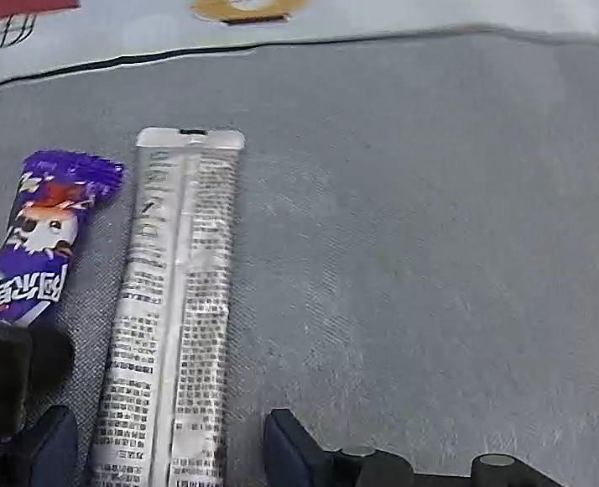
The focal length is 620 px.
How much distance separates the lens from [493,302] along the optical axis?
0.19 m

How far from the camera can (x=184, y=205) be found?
0.20 meters

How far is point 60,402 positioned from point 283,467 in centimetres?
7.8

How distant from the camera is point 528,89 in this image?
10.32 inches

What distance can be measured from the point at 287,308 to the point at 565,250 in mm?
98

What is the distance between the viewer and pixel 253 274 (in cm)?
19.6

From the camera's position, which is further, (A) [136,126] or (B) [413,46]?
(B) [413,46]

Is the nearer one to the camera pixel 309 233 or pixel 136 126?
pixel 309 233

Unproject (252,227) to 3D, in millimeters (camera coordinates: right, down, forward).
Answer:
(-15, -5, 209)

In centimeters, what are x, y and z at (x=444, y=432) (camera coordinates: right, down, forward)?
(4.0, 4.9, 16.0)

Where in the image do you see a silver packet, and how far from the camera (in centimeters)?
[166, 349], 17.1 centimeters

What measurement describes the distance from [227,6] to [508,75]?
0.467 feet

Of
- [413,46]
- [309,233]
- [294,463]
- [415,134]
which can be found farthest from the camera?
[413,46]

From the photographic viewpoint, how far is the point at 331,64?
0.27 m

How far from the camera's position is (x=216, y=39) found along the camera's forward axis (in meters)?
0.29

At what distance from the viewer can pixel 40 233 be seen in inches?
7.21

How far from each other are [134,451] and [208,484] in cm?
2.1

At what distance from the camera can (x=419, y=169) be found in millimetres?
228
